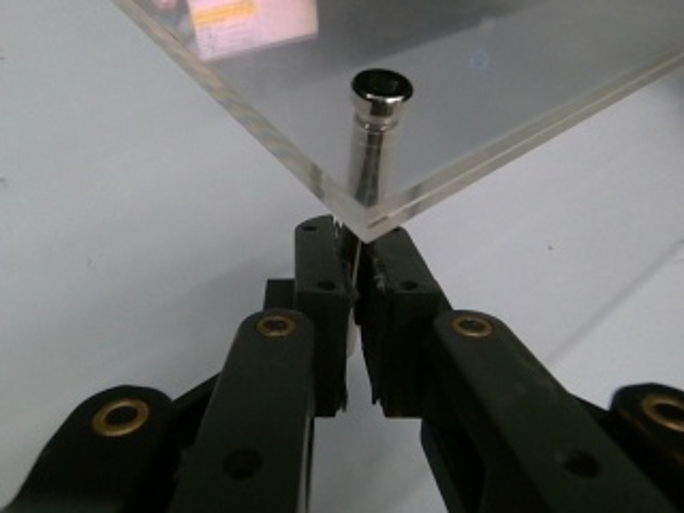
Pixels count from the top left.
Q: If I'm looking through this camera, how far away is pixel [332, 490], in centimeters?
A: 10.4 centimeters
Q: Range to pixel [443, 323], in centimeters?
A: 7.5 centimeters
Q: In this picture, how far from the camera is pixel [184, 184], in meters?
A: 0.134 meters
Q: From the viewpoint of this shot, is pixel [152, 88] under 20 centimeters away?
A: yes
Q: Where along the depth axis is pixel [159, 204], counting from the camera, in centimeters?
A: 12.9 centimeters
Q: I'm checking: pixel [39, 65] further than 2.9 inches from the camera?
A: yes
